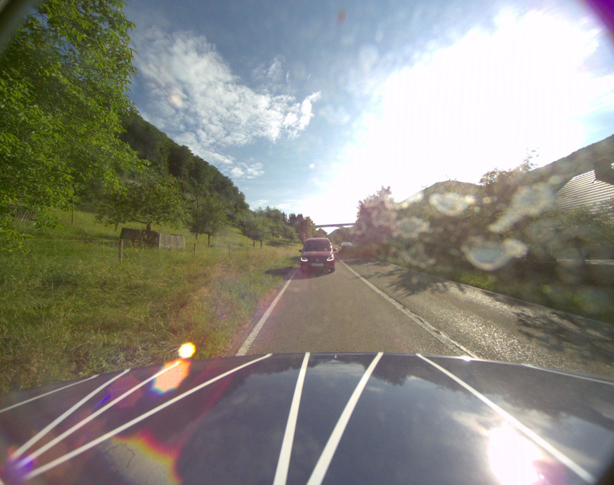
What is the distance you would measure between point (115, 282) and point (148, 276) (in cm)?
108

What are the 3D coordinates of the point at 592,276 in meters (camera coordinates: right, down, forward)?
(8.96, 1.01, 6.79)

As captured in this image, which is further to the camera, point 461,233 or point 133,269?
point 461,233

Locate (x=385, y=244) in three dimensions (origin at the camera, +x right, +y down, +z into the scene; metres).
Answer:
(7.79, -0.08, 21.65)

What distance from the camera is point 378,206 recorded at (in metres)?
28.0

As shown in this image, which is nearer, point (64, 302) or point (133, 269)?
point (64, 302)

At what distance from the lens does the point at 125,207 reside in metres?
11.3

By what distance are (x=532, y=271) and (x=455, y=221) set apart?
518 cm

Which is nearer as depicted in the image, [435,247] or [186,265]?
[186,265]

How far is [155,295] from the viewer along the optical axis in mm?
5349

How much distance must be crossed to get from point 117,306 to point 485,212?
789 inches

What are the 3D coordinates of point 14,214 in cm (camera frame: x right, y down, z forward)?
(-676, -70, 497)

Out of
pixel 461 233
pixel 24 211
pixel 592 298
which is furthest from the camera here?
pixel 461 233

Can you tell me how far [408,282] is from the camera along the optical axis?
8248 mm

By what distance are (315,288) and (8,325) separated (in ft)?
21.5

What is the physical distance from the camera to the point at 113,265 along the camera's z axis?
6.24 m

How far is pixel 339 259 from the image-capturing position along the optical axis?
18810 millimetres

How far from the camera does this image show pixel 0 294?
3560mm

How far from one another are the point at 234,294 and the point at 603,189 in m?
26.5

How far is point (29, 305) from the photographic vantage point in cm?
382

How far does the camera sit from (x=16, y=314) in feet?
10.7

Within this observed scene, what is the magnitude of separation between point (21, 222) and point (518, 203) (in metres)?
21.0

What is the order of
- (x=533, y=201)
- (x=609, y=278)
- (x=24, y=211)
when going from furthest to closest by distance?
(x=533, y=201) → (x=609, y=278) → (x=24, y=211)
